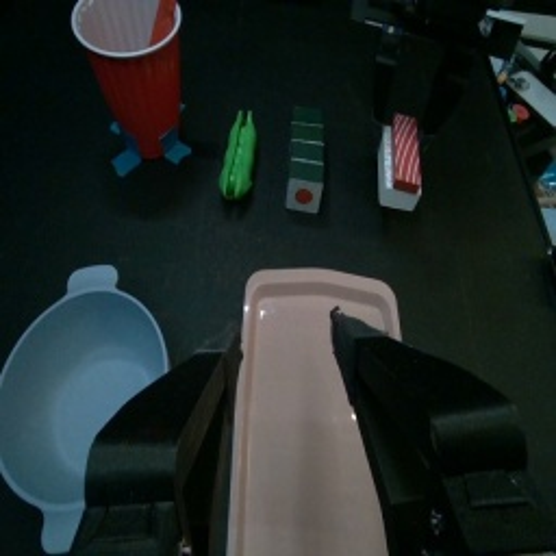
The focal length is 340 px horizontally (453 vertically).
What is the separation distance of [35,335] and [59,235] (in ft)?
0.396

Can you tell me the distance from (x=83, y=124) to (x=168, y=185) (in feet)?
0.436

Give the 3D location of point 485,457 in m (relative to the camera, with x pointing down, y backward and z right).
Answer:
(0.028, -0.072, 0.044)

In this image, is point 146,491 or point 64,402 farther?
point 64,402

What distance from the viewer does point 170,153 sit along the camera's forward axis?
0.408m

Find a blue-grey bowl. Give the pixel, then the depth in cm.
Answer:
[77,394], 28.3 cm

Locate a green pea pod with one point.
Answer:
(242, 155)

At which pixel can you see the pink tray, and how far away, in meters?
(294, 437), 0.293 meters

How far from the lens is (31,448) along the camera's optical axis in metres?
0.246

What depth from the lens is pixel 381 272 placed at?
0.366 m

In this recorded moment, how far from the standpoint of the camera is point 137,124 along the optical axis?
14.39 inches

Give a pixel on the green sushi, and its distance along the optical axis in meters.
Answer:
(307, 159), 0.363 meters

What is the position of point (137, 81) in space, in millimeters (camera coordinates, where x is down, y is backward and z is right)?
(-147, -331, -138)

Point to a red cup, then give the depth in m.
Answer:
[131, 77], 0.326 m

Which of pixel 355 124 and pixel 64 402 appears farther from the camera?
pixel 355 124

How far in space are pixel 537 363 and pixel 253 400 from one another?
0.286 meters

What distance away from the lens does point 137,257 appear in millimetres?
351

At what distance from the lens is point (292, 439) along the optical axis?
0.292 meters

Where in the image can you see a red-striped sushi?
[400, 159]

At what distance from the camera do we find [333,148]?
0.433 metres

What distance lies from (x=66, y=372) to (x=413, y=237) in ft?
1.187

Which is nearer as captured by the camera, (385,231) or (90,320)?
(90,320)

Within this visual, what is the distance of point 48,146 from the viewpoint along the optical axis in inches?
15.72
